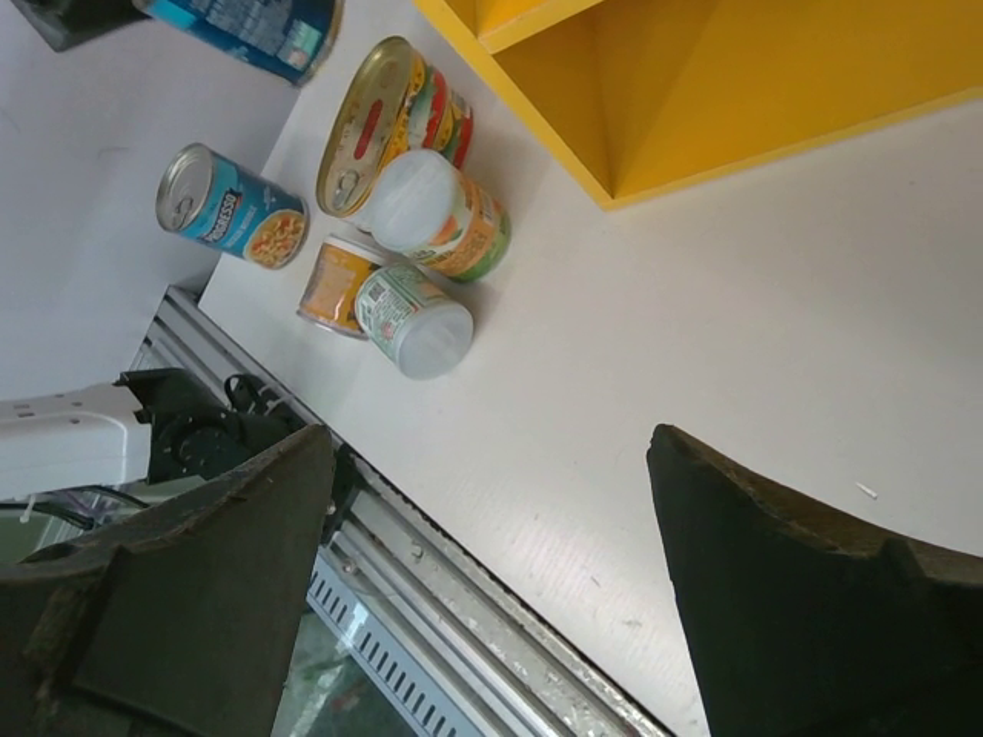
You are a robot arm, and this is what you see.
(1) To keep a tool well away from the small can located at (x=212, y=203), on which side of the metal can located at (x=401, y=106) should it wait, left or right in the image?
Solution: Right
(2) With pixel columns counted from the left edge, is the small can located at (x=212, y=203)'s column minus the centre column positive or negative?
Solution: Negative
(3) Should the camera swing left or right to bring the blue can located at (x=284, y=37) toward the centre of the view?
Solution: Left
